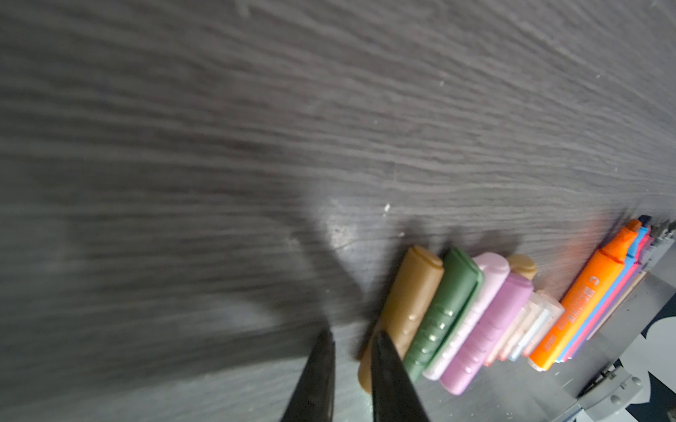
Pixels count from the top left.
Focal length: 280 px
Prompt: From the camera's viewpoint, is the spot at pixel 130,52 closer in than the spot at pixel 282,236?
Response: yes

Prompt: How far away from the viewer does the spot at pixel 323,160 sit? I need it in mm. Digits only.
Response: 64

Prompt: distance from camera to the spot at pixel 477,137? I need it in mm. Digits only.
Response: 81

Prompt: Distance from camera to the spot at pixel 198,399: does it exceed 38 mm?
Response: yes

Prompt: Going by depth from the camera, is the spot at pixel 481,147 the nearer one relative to the spot at pixel 526,204?
Response: yes

